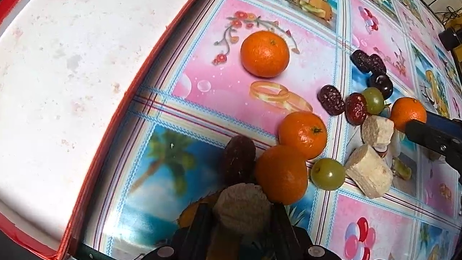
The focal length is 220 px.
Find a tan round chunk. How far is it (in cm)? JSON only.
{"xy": [242, 207], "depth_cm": 11.3}
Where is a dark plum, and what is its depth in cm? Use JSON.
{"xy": [381, 84], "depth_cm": 18.4}
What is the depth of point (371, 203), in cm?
17.2
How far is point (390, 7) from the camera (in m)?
0.291
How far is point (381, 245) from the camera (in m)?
0.165
